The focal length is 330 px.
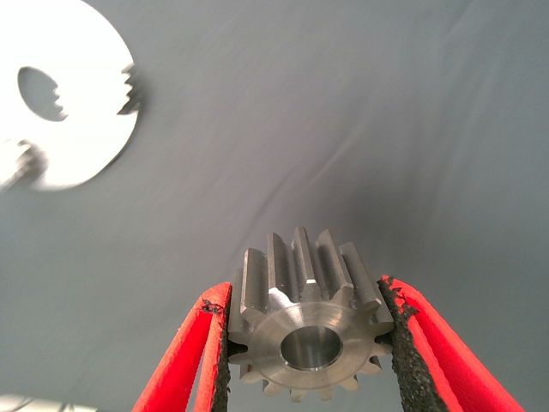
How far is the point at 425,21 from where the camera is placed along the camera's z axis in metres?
0.255

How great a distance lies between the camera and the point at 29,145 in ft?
0.860

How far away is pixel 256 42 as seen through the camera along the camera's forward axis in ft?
0.847

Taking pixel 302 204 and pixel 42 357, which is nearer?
pixel 302 204

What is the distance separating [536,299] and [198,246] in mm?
333

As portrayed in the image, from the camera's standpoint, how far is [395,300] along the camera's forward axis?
81 millimetres

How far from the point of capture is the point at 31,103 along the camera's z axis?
0.251 m

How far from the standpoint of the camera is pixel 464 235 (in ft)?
0.993

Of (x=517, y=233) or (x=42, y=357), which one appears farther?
(x=42, y=357)

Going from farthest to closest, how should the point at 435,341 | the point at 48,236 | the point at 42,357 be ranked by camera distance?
the point at 42,357 → the point at 48,236 → the point at 435,341

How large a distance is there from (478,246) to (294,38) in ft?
0.817

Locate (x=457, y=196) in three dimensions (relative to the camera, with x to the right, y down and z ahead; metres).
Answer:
(0.159, -0.004, 0.292)

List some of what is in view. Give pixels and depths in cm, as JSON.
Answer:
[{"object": "bright steel gear", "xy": [301, 337], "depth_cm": 8.3}]

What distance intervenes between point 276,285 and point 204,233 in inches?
9.09

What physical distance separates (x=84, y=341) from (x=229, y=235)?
0.614ft

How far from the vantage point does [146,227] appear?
0.293 m

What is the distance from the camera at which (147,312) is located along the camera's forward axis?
31.9 cm

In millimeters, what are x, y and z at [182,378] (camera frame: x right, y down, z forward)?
(-20, 36, 66)
